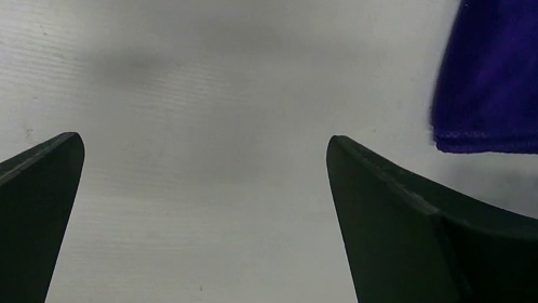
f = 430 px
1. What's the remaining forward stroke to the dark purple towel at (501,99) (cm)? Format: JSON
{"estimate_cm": 9}
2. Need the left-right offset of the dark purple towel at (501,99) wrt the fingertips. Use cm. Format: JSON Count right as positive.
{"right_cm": 18}
